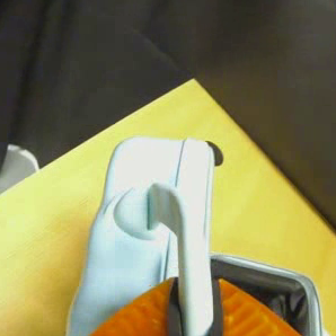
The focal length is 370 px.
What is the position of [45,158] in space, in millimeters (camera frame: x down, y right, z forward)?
(-29, -387, 1093)

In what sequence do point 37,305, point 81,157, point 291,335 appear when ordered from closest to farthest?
point 291,335 < point 37,305 < point 81,157

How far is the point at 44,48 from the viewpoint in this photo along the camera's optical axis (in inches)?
29.92

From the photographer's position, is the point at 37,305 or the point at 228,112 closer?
the point at 37,305

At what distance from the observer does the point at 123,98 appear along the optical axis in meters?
0.81

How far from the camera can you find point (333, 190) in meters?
0.66

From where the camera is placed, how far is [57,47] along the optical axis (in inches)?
30.26

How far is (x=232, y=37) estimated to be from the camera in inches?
23.31

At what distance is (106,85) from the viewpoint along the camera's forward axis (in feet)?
2.64

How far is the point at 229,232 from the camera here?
55.8 centimetres

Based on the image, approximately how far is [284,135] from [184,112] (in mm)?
197

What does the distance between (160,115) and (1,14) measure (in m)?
0.39

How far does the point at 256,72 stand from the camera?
60.9 centimetres

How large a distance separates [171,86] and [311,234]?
0.45 m

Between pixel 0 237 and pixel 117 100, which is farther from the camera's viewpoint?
pixel 117 100

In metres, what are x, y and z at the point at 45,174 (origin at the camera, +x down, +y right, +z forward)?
(0.011, -0.152, 0.429)

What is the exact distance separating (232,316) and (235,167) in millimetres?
550
